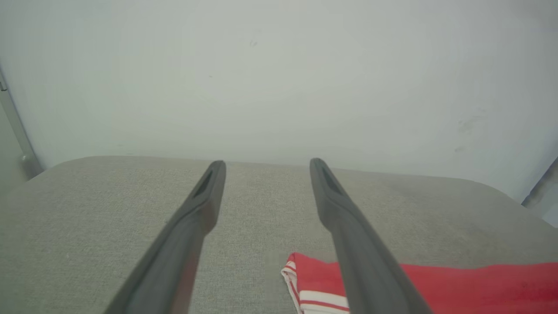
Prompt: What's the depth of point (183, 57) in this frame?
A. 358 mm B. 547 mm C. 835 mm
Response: B

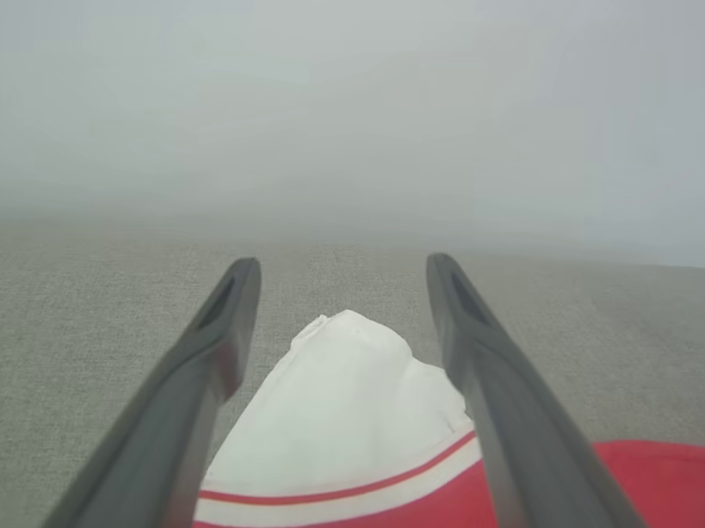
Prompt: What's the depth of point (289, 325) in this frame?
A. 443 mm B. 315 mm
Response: B

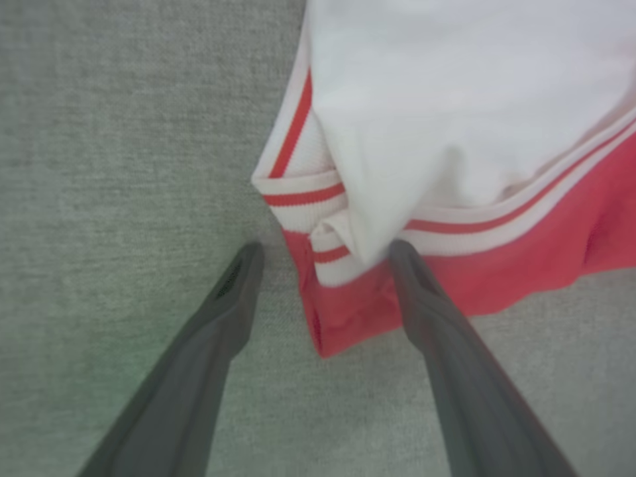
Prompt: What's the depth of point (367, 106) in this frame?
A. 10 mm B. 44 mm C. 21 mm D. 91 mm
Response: D

